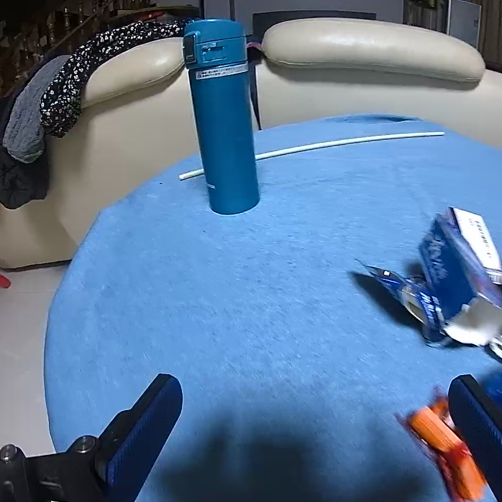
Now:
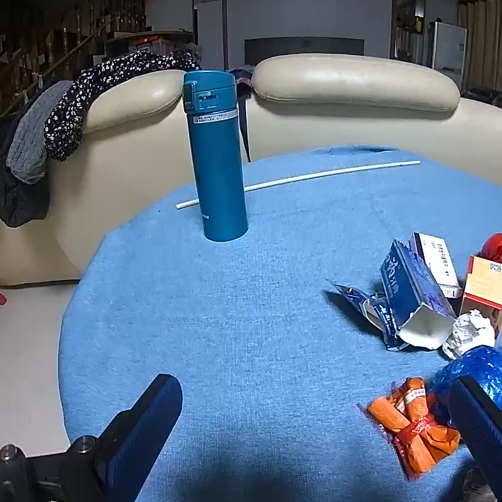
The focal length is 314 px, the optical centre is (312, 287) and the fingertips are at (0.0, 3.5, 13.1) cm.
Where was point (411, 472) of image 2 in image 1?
[458, 498]
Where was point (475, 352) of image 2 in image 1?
out of view
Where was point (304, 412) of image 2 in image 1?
[330, 426]
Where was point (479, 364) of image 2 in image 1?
out of view
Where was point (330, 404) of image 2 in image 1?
[362, 414]
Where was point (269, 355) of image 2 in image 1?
[287, 353]
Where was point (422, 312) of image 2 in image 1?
[476, 304]
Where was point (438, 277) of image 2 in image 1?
[482, 259]
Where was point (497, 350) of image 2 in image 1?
out of view
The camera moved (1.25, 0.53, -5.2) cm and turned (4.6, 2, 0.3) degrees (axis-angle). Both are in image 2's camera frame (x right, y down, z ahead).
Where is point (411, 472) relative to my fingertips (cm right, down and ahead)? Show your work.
Same point in image 1: (458, 498)
Lens distortion: too large to triangulate
Estimated depth ~ 18.3 cm
Right of the camera ~ 6.9 cm
Down from the camera ~ 12.9 cm
Offset = (right, down, depth) - fingertips = (6.9, 12.9, 18.3) - (0.0, 3.5, 13.1) = (6.9, 9.4, 5.2) cm
Is that point where the fingertips would close? no
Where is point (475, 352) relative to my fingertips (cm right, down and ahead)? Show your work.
Same point in image 1: out of view, so can't triangulate
Estimated depth ~ 20.0 cm
Right of the camera ~ 11.7 cm
Down from the camera ~ 4.7 cm
Offset = (right, down, depth) - fingertips = (11.7, 4.7, 20.0) - (0.0, 3.5, 13.1) = (11.7, 1.2, 6.9) cm
Is that point where the fingertips would close? no
